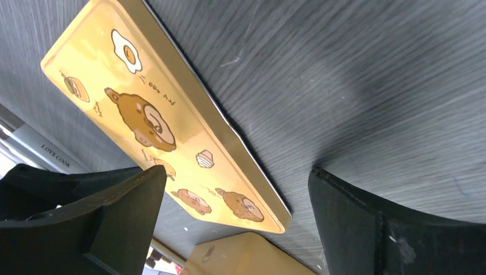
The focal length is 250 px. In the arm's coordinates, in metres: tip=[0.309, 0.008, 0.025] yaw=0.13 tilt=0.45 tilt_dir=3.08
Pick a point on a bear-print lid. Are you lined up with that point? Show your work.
Bear-print lid: pixel (113, 63)
Where the gripper would land: (239, 163)
Offset right in the image ≈ -0.074 m
Offset up in the image ≈ 0.052 m
Image right, in the arm's axes = (cos(yaw), sin(yaw)) = (cos(0.13), sin(0.13)) = (0.992, 0.130)
Image up, in the arm's axes = (-sin(yaw), cos(yaw)) = (-0.130, 0.992)
Move = offset right · image right + offset up · image up = -0.074 · (0.992, 0.130) + 0.052 · (-0.130, 0.992) = (-0.080, 0.042) m
Goal = tip + move = (0.309, 0.008) + (-0.080, 0.042) = (0.229, 0.050) m
Length of the move = √((-0.080)² + 0.042²) = 0.090 m
Lined up (within 0.02 m)? 0.090 ≥ 0.02, so no
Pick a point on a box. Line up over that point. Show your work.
Box: pixel (242, 254)
Where the gripper would land: (239, 163)
Offset right in the image ≈ 0.006 m
Offset up in the image ≈ -0.128 m
Image right, in the arm's axes = (cos(yaw), sin(yaw)) = (cos(0.13), sin(0.13)) = (0.992, 0.130)
Image up, in the arm's axes = (-sin(yaw), cos(yaw)) = (-0.130, 0.992)
Move = offset right · image right + offset up · image up = 0.006 · (0.992, 0.130) + (-0.128) · (-0.130, 0.992) = (0.023, -0.126) m
Goal = tip + move = (0.309, 0.008) + (0.023, -0.126) = (0.332, -0.118) m
Length of the move = √(0.023² + (-0.126)²) = 0.128 m
Lined up before moving (within 0.02 m)? 0.128 ≥ 0.02, so no
